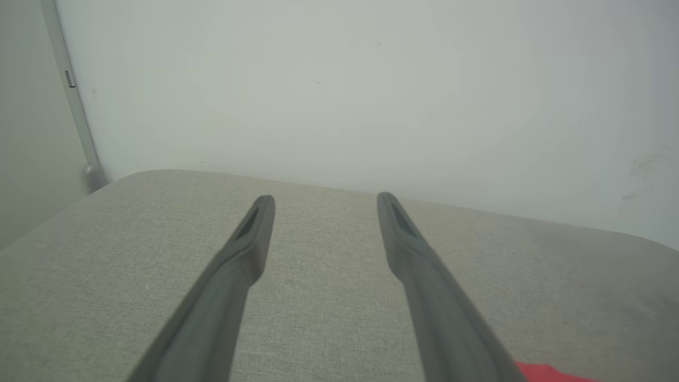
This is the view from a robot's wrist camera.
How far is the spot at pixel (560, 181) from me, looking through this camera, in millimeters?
643 millimeters

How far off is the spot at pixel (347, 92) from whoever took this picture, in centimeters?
56.7 centimeters

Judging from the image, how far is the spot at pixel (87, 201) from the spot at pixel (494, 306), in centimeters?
55.3 centimeters

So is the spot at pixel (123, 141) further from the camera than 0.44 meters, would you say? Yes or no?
yes

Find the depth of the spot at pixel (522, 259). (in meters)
0.356 meters

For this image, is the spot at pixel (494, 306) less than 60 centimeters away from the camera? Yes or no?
yes

